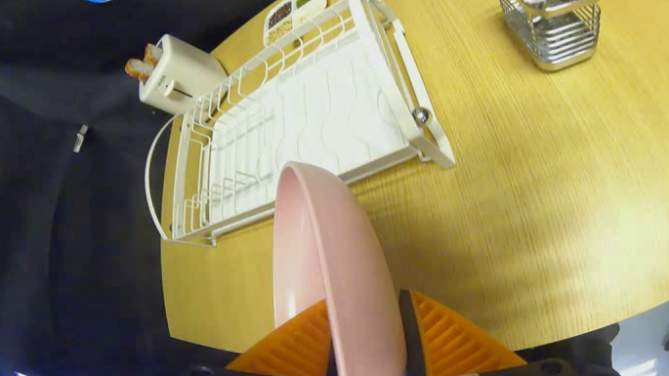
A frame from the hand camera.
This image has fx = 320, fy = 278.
Operator: If I'm looking through this camera, how far away is the surface at (196, 331)? I need it in cm. Answer in JSON.
Robot: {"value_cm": 49.1}
Operator: Say how far the white dish rack at (302, 115) is from the surface at (196, 331). I need it in cm. Answer in JSON.
Robot: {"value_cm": 46.9}
Operator: How far back is the white dish rack at (302, 115) relative to the wooden desk at (605, 174), as seen by the camera? I need it in cm. Answer in JSON.
Robot: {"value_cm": 23.4}
Operator: Estimate depth: the pink plate at (331, 262). I need it in cm. Answer in JSON.
Robot: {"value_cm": 10.3}
Operator: Which of the surface at (484, 329) and the surface at (228, 20) is at the greater distance from the camera? Answer in JSON.
Robot: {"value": "surface at (228, 20)"}
